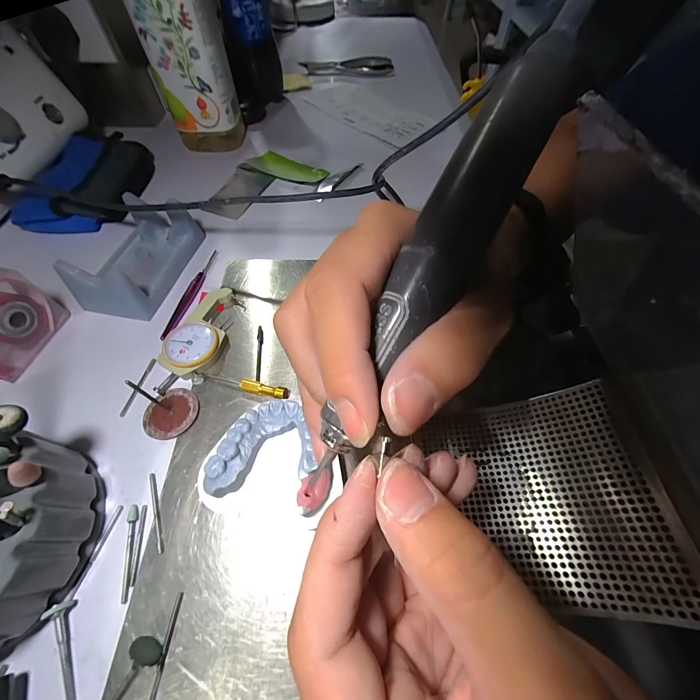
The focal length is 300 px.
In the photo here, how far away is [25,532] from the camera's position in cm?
12.9

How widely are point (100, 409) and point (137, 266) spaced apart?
0.424 ft

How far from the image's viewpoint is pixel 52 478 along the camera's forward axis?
0.15 meters

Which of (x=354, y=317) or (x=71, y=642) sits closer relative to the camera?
(x=354, y=317)

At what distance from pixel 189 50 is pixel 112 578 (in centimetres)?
44.6

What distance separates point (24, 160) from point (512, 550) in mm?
523

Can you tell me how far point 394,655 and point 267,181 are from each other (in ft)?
1.30

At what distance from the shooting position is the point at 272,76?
0.45 metres

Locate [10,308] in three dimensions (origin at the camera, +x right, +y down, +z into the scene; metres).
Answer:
(-0.231, -0.028, 0.207)

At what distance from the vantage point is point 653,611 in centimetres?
12.0

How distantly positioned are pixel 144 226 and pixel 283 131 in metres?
0.25

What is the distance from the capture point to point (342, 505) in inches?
3.35

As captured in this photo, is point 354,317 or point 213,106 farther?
point 213,106

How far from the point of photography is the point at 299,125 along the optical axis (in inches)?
16.59

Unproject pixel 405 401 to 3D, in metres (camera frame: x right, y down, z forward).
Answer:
(0.016, 0.015, 0.086)

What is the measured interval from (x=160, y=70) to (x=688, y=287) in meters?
0.47

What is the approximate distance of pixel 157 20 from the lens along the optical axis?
0.937 feet

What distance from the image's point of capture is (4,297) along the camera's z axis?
0.672 feet

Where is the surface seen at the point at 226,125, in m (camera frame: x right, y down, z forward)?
(-0.146, -0.266, 0.360)

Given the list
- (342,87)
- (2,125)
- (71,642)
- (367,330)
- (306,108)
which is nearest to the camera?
(367,330)

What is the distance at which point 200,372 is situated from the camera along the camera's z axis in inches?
8.51

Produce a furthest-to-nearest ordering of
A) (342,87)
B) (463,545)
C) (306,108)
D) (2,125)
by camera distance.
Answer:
(342,87) → (306,108) → (2,125) → (463,545)

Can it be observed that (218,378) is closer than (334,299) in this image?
No
